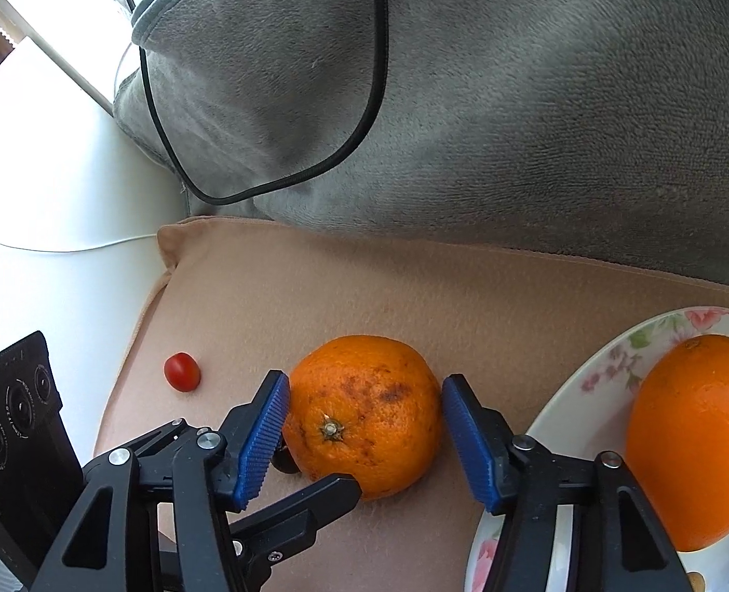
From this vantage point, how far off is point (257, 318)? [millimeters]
230
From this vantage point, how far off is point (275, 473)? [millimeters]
164
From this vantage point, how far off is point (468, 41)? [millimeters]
65
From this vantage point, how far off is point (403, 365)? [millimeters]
120
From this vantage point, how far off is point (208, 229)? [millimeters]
300
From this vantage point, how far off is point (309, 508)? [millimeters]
85
